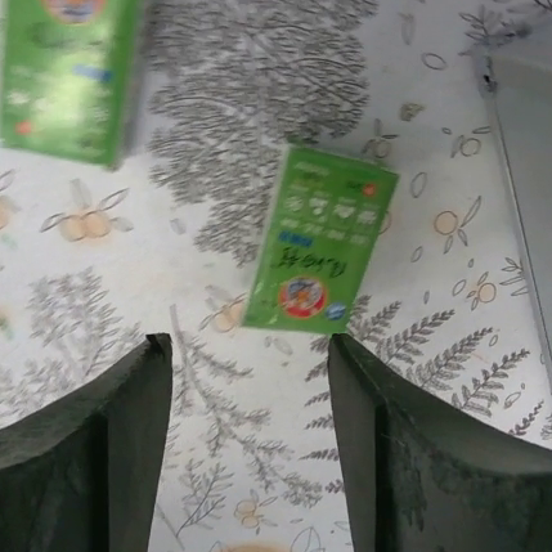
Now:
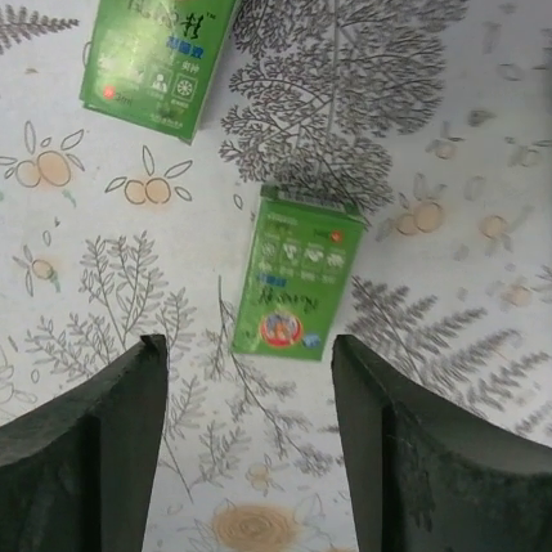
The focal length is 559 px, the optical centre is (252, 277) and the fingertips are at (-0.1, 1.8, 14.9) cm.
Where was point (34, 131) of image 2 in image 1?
out of view
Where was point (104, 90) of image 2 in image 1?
[19, 126]
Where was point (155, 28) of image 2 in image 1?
[58, 57]
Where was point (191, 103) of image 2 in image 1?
[108, 129]
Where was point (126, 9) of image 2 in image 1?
[26, 42]
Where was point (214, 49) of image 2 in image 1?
[122, 71]
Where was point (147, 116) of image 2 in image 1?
[66, 147]
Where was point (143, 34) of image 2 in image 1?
[47, 64]
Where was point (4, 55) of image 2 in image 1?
out of view
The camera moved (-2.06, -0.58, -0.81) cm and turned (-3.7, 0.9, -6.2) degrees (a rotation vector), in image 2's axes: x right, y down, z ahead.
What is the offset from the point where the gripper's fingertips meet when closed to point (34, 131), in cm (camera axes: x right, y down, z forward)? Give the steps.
Same point in image 1: out of view, so can't triangulate
Estimated depth ≈ 18.8 cm
Right of the camera = (x - centre x) · depth / focal length = (34 - 252) · 18.8 / 559 = -7.3 cm
Down from the camera = (y - centre y) · depth / focal length = (131 - 277) · 18.8 / 559 = -4.9 cm
Offset = (right, down, depth) - fingertips = (-7.3, -4.9, 18.8) - (-0.1, 1.8, 14.9) = (-7.2, -6.7, 3.9) cm
Between the fingers? no
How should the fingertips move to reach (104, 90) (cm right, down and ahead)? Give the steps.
Same point in image 1: (19, 126)
Lens distortion: small
Corrected for the turn = (19, 126) rotated by (3.7, -0.9, 6.2) degrees = (24, 60)
Shift in x = 24 - 104 = -80 px
Pixels from centre = 24 - 252 = -228 px
Depth = (focal length · move right - pixels from centre · move ahead) / shift = (559 · (-2.06) - (-228) · (-0.81)) / (-80) = (-1151.54 - 184.68) / (-80) = -1336.22 / (-80) = 16.7 cm
Right of the camera = (x - centre x) · depth / focal length = (104 - 252) · 16.7 / 559 = -4.4 cm
Down from the camera = (y - centre y) · depth / focal length = (90 - 277) · 16.7 / 559 = -5.6 cm
Offset = (right, down, depth) - fingertips = (-4.4, -5.6, 16.7) - (-0.1, 1.8, 14.9) = (-4.3, -7.4, 1.8) cm
Between the fingers? no
